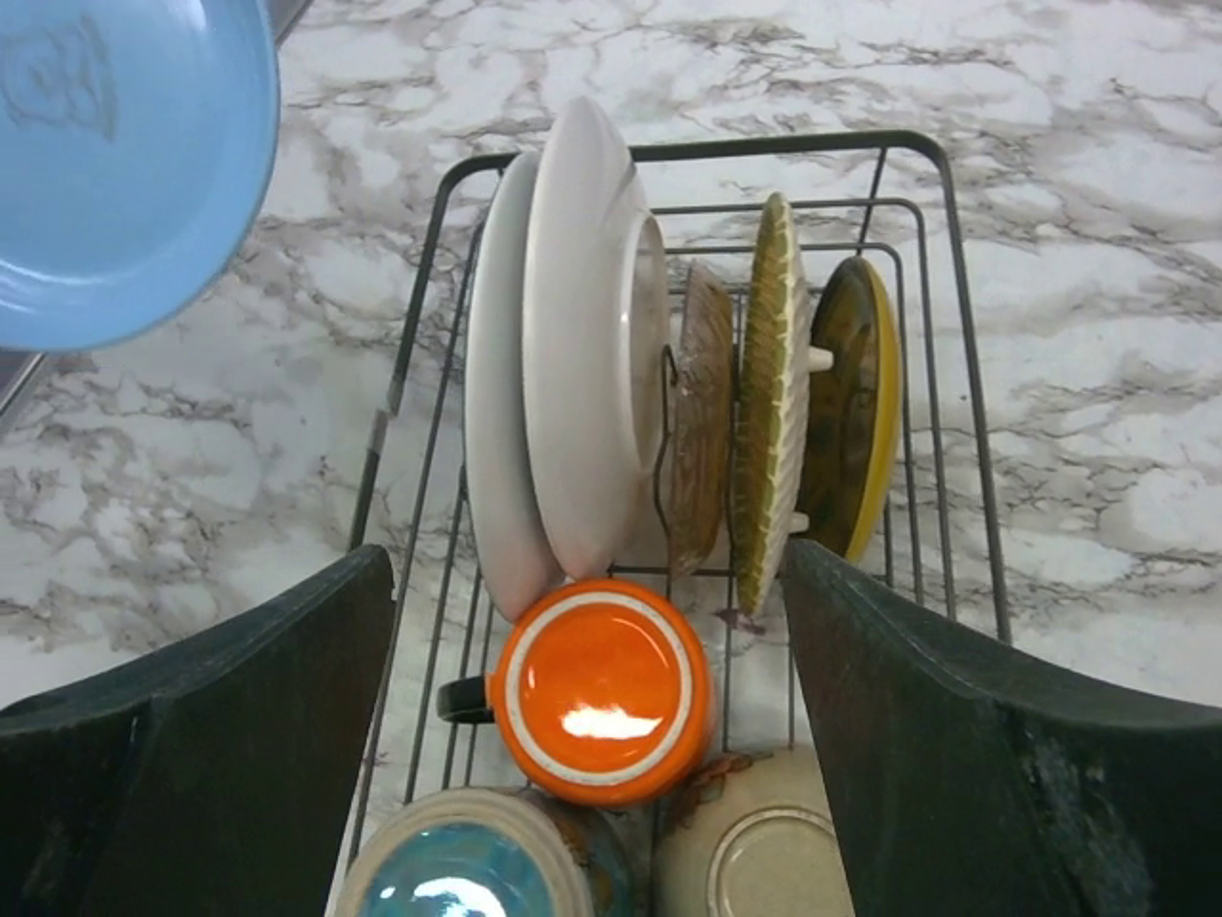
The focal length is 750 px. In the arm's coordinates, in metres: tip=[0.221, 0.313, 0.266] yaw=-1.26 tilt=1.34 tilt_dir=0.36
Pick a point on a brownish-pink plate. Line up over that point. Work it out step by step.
Brownish-pink plate: at (701, 409)
Spot straight below the gripper: (672, 685)
Gap right in the image: about 0.018 m
Gap up in the image: about 0.099 m
Image right, in the arm's axes = (cos(yaw), sin(yaw)) = (cos(-1.26), sin(-1.26)) = (0.306, -0.952)
Image up, in the arm's axes = (-sin(yaw), cos(yaw)) = (0.952, 0.306)
Move = gap right * image right + gap up * image up = 0.018 * (0.306, -0.952) + 0.099 * (0.952, 0.306) = (0.100, 0.013) m
New position = tip + move = (0.221, 0.313) + (0.100, 0.013) = (0.321, 0.326) m
Distance to move = sqrt(0.100^2 + 0.013^2) = 0.101 m
Lined up to begin with (within 0.02 m)? 0.101 >= 0.02, so no
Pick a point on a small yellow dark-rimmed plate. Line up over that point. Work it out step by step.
Small yellow dark-rimmed plate: at (854, 402)
Spot straight below the gripper: (672, 685)
Gap right in the image: about 0.075 m
Gap up in the image: about 0.097 m
Image right, in the arm's axes = (cos(yaw), sin(yaw)) = (cos(-1.26), sin(-1.26)) = (0.306, -0.952)
Image up, in the arm's axes = (-sin(yaw), cos(yaw)) = (0.952, 0.306)
Move = gap right * image right + gap up * image up = 0.075 * (0.306, -0.952) + 0.097 * (0.952, 0.306) = (0.115, -0.042) m
New position = tip + move = (0.221, 0.313) + (0.115, -0.042) = (0.336, 0.271) m
Distance to move = sqrt(0.115^2 + (-0.042)^2) = 0.122 m
Lined up to begin with (within 0.02 m)? 0.122 >= 0.02, so no
